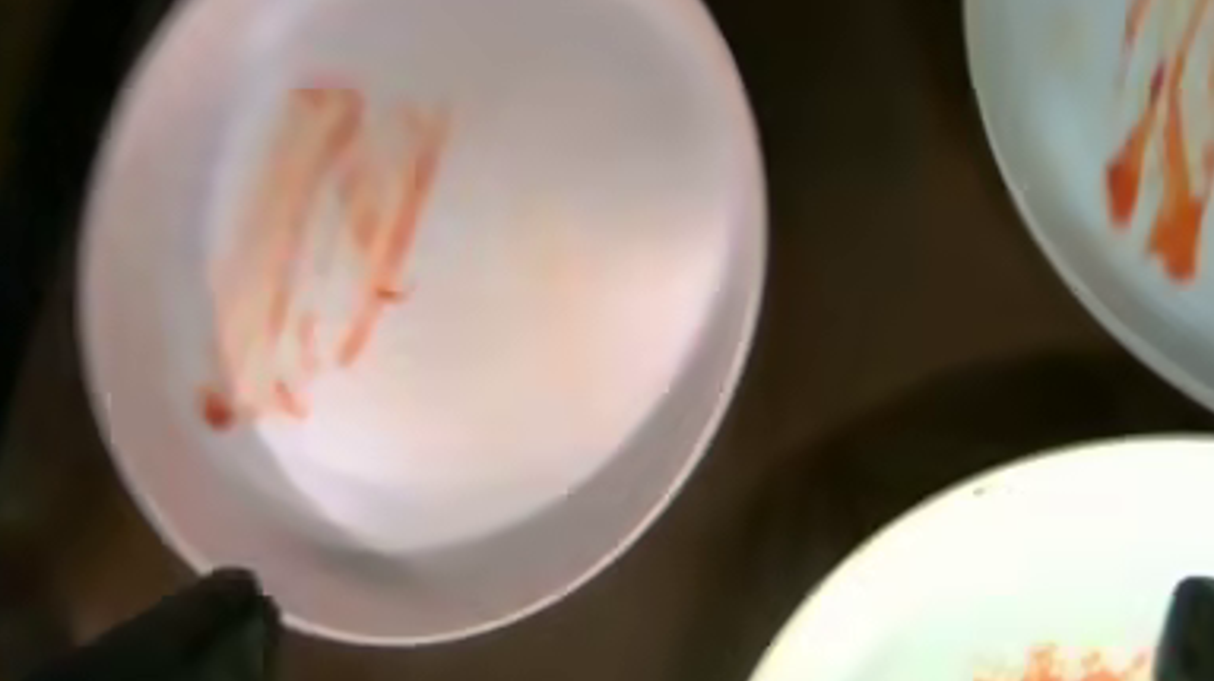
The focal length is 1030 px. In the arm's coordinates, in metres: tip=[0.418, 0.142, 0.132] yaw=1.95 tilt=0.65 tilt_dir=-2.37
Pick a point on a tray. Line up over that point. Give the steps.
Tray: pixel (879, 413)
Spot straight below the gripper: (890, 507)
Error right in the image ≈ -0.002 m
Error up in the image ≈ 0.020 m
Image right, in the arm's axes = (cos(yaw), sin(yaw)) = (cos(1.95), sin(1.95)) = (-0.370, 0.929)
Image up, in the arm's axes = (-sin(yaw), cos(yaw)) = (-0.929, -0.370)
Move = error right · image right + error up · image up = -0.002 · (-0.370, 0.929) + 0.020 · (-0.929, -0.370) = (-0.018, -0.009) m
Target = tip + move = (0.418, 0.142) + (-0.018, -0.009) = (0.400, 0.133) m
Length of the move = √((-0.018)² + (-0.009)²) = 0.02012 m
Lined up already (within 0.02 m)? 0.02012 ≥ 0.02, so no
